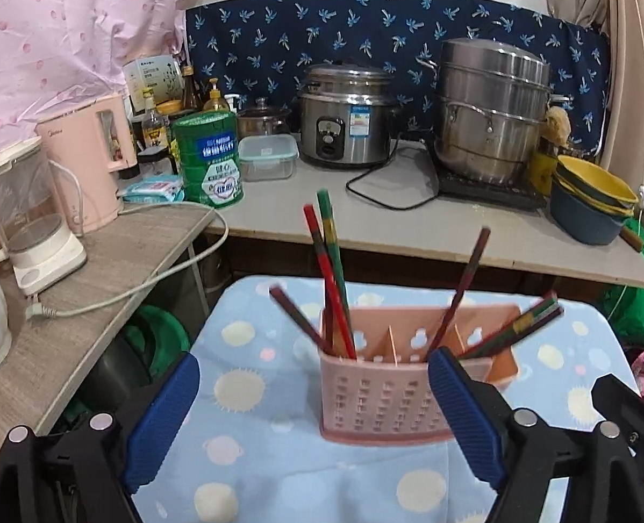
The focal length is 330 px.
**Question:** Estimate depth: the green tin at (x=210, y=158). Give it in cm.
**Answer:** About 58.0 centimeters.

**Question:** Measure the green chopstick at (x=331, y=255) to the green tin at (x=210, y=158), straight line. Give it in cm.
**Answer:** About 43.6 centimeters.

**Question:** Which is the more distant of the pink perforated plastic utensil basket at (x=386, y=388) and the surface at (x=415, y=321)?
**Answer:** The surface at (x=415, y=321).

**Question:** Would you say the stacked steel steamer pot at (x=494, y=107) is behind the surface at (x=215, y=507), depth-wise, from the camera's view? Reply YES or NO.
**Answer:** YES.

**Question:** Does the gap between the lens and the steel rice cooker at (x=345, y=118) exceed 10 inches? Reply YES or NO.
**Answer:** YES.

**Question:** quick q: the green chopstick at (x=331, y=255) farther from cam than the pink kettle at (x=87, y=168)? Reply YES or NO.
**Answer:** NO.

